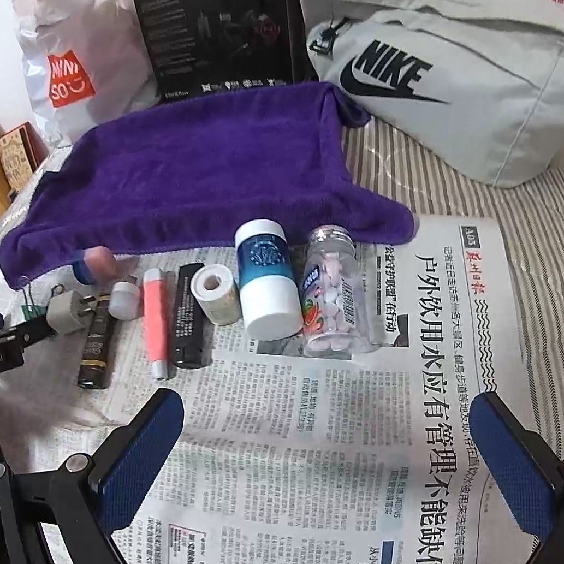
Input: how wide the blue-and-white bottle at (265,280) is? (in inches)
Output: Maybe 1.4 in.
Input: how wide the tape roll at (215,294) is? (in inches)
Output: Maybe 1.0 in.
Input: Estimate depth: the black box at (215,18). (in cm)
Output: Roughly 29.8 cm from the viewpoint.
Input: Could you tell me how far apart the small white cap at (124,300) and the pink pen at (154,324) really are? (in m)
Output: Close to 0.032 m.
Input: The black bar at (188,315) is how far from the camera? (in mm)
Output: The camera is 210 mm from the black bar at (188,315).
